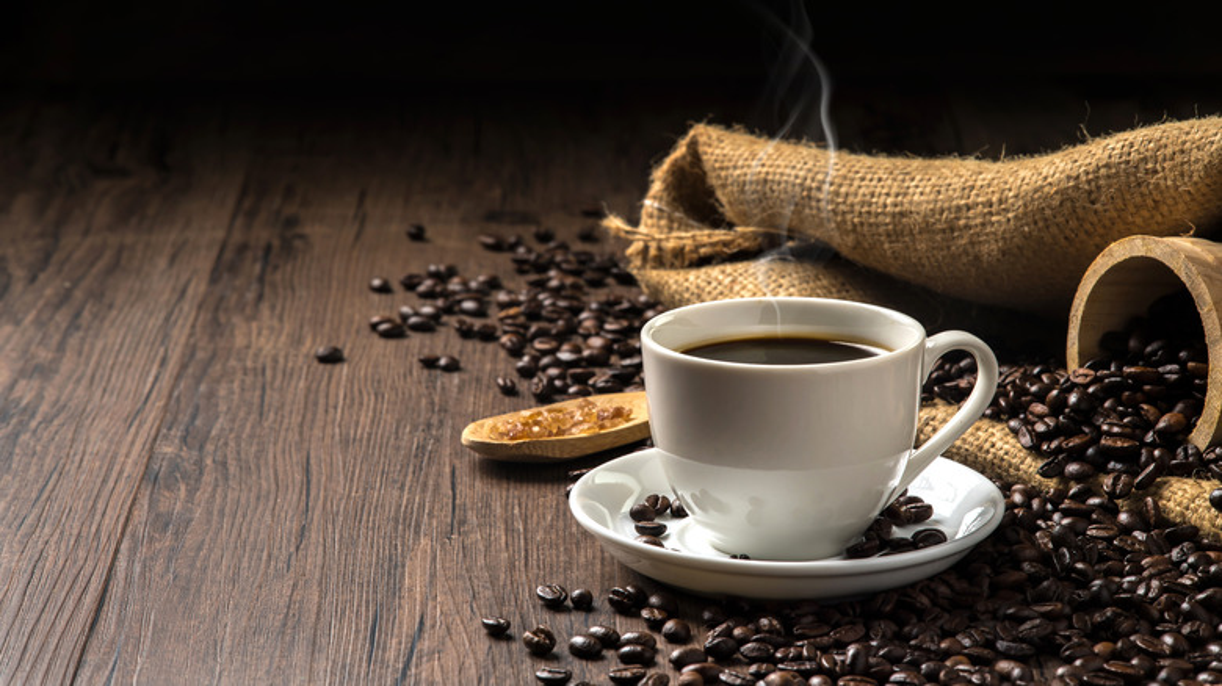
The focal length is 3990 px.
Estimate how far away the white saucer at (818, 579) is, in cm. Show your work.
Edge pixels: (568, 508), (1002, 519)
Physical span ≈ 14.6 cm
Apparent span = √((1002 - 568)² + (519 - 508)²) = 434 px
Distance = focal length × physical span / apparent span = 3990 × 14.6 / 434 = 134.2 cm
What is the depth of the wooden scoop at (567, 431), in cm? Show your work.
Edge pixels: (467, 449), (648, 410)
Physical span ≈ 6.8 cm
Apparent span = √((648 - 467)² + (449 - 410)²) = 185 px
Distance = focal length × physical span / apparent span = 3990 × 6.8 / 185 = 146.7 cm
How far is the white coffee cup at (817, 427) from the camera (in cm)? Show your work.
Edge pixels: (644, 392), (995, 392)
Physical span ≈ 11.7 cm
Apparent span = 995 - 644 = 351 px
Distance = focal length × physical span / apparent span = 3990 × 11.7 / 351 = 133.0 cm
